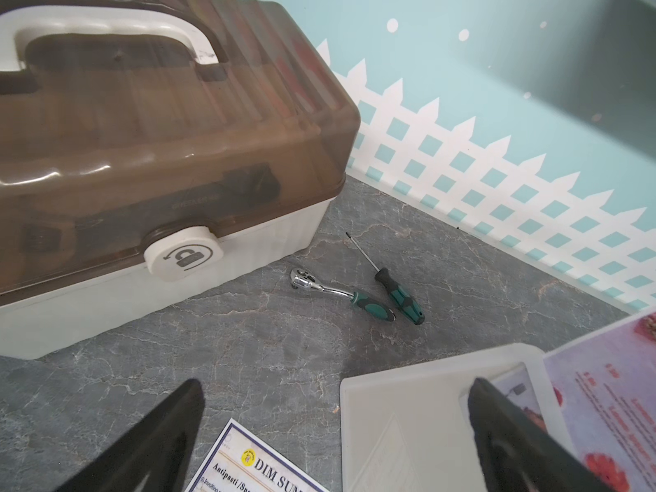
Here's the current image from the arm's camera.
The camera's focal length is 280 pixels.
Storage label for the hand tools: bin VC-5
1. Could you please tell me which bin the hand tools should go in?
The hand tools should go in bin VC-5.
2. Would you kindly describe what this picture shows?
A storage box with a see-through lid sits on a grey marbled surface beside two small hand tools, some printed sheets and a pale flat item, with a picket-fence pattern on the wall behind.
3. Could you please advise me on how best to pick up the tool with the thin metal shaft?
Grip it around the thick handle and keep the pointed tip facing away from people.
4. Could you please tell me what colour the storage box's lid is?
The lid is a translucent brown.
5. Where along the depth axis is point (73, 23), counting from the camera? Tell me briefly.
Maybe 17.7 cm.
6. Which object, point (227, 412) or the ratchet at (336, 291), has more distance to the camera? Answer in a sentence.
The ratchet at (336, 291) is the more distant one.
7. depth from camera for the screwdriver at (387, 276)
Answer in a sentence.
I'd estimate 39.7 cm.
